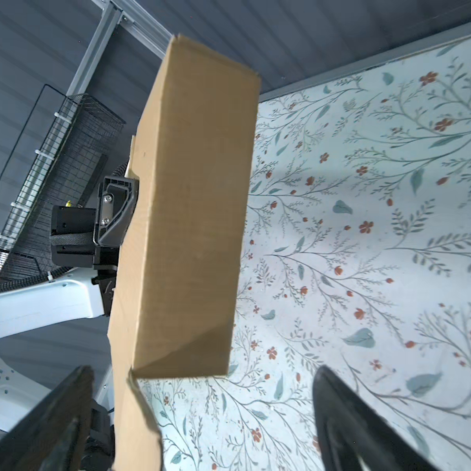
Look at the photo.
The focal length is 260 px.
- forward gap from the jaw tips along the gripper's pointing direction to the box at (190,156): 7.0 cm.
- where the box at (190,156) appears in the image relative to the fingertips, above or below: Above.
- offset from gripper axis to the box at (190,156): Left 0.8 cm, then up 6.1 cm.
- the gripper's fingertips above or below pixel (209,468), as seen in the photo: Above.
